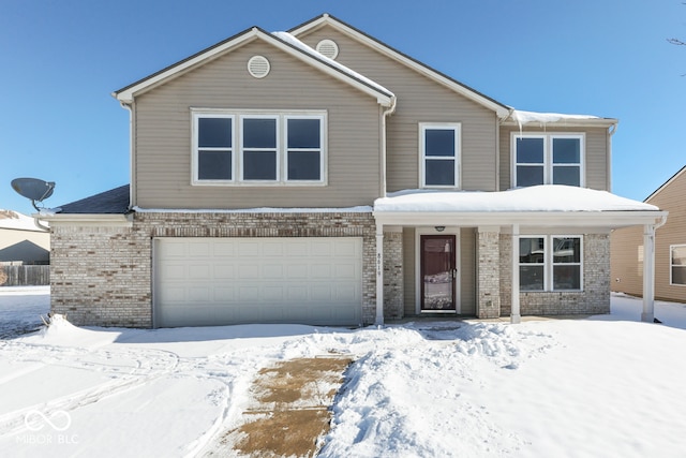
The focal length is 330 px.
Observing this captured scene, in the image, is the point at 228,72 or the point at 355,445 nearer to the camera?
the point at 355,445

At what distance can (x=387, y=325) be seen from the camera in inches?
326

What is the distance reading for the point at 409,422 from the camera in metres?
3.60

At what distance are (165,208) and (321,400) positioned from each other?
6.38 meters

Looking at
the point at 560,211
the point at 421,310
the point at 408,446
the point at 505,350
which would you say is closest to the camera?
the point at 408,446

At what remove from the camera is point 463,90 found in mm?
9508

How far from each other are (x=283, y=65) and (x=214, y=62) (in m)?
1.76

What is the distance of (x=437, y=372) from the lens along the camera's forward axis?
507 cm

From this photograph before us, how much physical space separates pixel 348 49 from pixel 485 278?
806 cm

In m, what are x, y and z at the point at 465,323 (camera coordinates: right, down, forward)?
(3.12, 2.40, 8.40)

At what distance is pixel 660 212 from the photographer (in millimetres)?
8172

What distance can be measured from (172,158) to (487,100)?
343 inches

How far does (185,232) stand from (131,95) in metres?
3.66

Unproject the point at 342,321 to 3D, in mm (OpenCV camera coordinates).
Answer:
(-14, 2405, 8625)

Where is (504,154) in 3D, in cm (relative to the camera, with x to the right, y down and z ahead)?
(503, -231, 1030)

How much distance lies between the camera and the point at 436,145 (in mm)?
9688

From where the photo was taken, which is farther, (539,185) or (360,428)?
(539,185)

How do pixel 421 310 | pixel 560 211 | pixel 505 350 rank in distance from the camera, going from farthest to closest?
pixel 421 310, pixel 560 211, pixel 505 350

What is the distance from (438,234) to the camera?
32.3 ft

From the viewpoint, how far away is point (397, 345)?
22.2ft

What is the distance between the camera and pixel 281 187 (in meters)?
8.59

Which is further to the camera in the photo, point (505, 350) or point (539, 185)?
point (539, 185)

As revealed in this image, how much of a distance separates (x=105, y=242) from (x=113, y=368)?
3832mm
